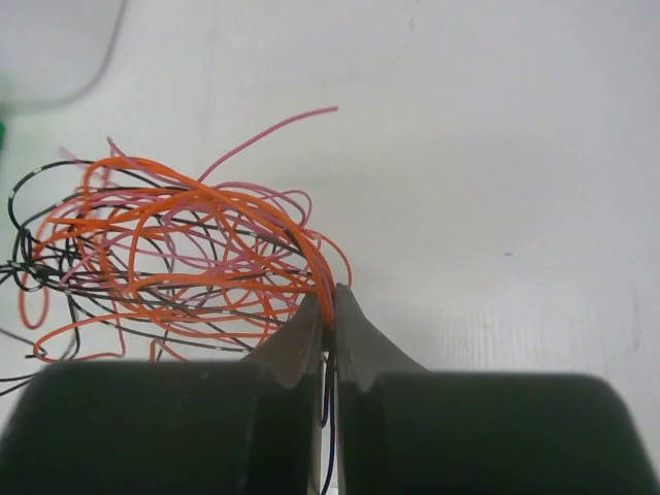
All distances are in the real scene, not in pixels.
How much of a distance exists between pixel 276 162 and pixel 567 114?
267 mm

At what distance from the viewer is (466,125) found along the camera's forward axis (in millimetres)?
366

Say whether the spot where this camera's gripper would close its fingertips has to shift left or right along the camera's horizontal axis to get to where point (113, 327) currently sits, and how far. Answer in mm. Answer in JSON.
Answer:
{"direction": "left", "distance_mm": 209}

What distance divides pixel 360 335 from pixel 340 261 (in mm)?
262

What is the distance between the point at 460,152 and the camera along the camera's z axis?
36.0 cm

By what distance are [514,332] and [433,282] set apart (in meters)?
0.073

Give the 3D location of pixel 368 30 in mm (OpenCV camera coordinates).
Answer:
(39, -233, 419)

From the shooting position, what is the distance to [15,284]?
17.05 inches

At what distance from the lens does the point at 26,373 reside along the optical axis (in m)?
0.402

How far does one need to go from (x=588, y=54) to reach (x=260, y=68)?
31.9 centimetres

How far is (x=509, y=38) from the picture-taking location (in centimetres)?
38.1

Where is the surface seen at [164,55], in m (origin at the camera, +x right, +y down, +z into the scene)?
(-0.198, -0.235, 0.473)

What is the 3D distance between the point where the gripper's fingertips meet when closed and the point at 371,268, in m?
0.204

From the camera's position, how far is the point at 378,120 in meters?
0.387

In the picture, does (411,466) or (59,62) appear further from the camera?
(59,62)

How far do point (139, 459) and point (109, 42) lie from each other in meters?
0.593

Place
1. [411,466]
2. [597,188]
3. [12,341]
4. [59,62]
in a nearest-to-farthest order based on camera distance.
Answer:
[411,466] → [597,188] → [12,341] → [59,62]

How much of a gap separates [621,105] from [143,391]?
42.8cm

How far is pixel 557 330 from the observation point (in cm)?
30.6

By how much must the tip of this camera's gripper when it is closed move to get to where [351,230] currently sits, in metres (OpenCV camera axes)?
(0.019, -0.038, 0.214)

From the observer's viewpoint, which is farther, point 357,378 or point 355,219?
point 355,219

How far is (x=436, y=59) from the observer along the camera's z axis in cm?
39.2

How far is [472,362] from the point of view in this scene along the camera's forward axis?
31.4 cm

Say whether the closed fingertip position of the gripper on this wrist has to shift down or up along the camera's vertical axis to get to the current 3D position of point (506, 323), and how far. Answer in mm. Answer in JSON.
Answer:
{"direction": "down", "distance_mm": 38}

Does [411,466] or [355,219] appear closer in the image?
[411,466]

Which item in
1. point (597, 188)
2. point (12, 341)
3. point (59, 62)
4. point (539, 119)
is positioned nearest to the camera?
point (597, 188)

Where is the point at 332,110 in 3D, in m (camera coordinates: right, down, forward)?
(0.001, -0.142, 0.401)
